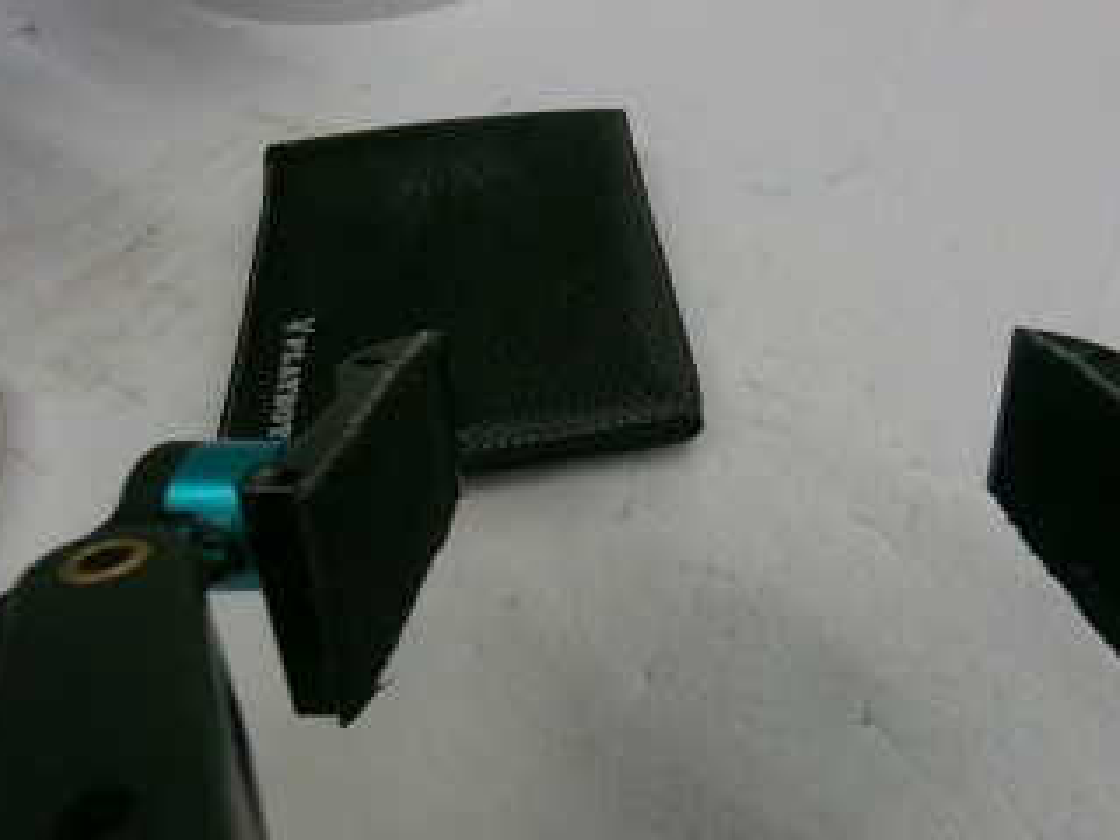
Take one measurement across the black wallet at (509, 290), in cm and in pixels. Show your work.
Real span ≈ 9.2 cm
Endpoints: (244, 320), (665, 274)
Span in the image = sqrt((665 - 244)^2 + (320 - 274)^2) = 424 px
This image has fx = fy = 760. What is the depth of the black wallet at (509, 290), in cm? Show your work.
Depth = focal length * real span / span in the image = 760 * 9.2 / 424 = 16.5 cm
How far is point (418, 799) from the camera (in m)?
0.120
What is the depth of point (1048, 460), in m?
0.092
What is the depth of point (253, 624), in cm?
13.4
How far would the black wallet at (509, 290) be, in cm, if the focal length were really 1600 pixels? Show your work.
Depth = focal length * real span / span in the image = 1600 * 9.2 / 424 = 34.7 cm
